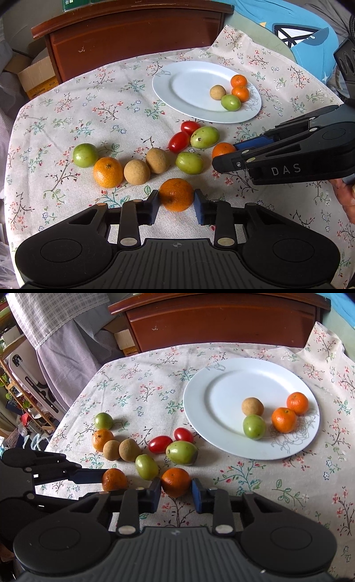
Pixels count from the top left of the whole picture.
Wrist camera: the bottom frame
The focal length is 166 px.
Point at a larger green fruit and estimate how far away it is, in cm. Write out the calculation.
Pixel: (182, 452)
Opposite edges: (165, 449), (197, 456)
Apparent size = √((197 - 165)² + (456 - 449)²) = 33 px
Physical size ≈ 3.5 cm
Distance from the camera = focal length × physical size / apparent size = 166 × 3.5 / 33 = 17.6 cm
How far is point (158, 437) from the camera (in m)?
0.202
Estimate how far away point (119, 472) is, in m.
0.180
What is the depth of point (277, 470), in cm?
15.3
